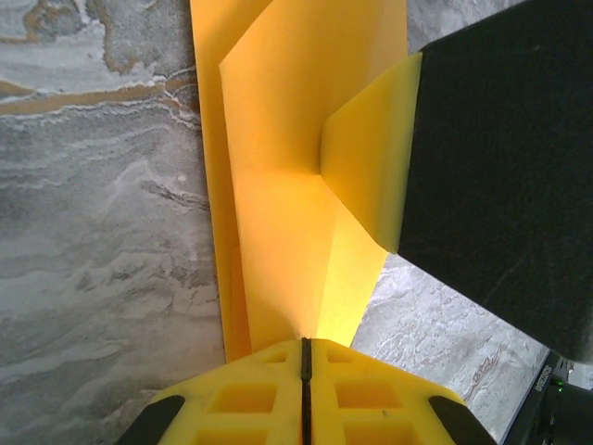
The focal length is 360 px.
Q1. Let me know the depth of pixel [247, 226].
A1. 9 centimeters

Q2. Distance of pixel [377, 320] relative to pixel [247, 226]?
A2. 8 centimeters

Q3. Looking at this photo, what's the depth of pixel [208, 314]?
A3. 9 centimeters

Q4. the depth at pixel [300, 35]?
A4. 10 centimeters

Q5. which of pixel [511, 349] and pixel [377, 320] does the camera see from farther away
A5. pixel [511, 349]

